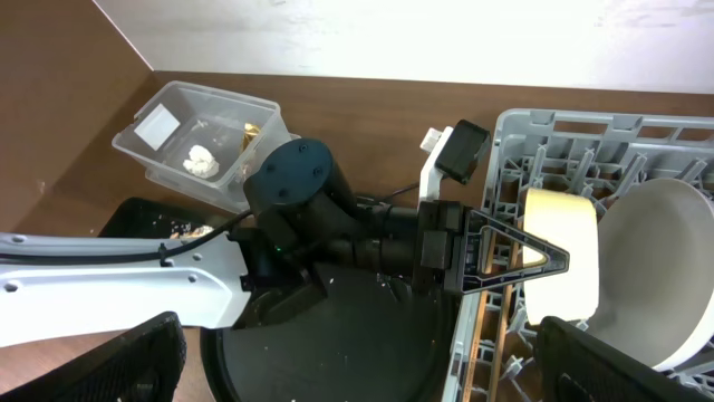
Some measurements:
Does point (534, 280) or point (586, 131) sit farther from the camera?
point (586, 131)
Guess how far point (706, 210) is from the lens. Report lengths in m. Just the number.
0.282
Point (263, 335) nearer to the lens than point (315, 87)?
Yes
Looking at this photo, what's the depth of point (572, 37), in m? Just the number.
0.551
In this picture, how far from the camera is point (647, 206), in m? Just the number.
0.351
